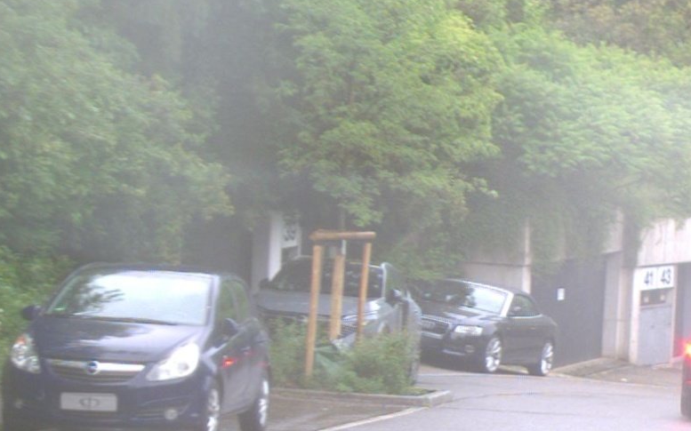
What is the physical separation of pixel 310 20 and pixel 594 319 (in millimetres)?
22457

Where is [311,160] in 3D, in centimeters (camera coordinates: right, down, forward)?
(-43, -69, 3853)

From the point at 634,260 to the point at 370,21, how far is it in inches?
1072

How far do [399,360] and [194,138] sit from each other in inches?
136

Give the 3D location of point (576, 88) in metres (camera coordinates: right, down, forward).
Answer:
(4.18, -2.29, 55.26)

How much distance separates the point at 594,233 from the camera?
5769 centimetres

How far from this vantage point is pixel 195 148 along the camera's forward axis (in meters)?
34.0

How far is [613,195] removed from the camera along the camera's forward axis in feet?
191

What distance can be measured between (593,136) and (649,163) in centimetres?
178

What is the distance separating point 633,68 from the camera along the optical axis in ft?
191

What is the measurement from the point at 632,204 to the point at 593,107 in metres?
3.30

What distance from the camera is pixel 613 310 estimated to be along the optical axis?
197 ft

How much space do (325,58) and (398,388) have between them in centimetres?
380

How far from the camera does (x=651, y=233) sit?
60981 mm

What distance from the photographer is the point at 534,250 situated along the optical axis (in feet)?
184

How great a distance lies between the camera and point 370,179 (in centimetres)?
3492

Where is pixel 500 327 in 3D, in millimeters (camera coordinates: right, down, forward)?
(2409, 1734, 47321)

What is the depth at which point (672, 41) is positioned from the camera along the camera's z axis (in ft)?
228
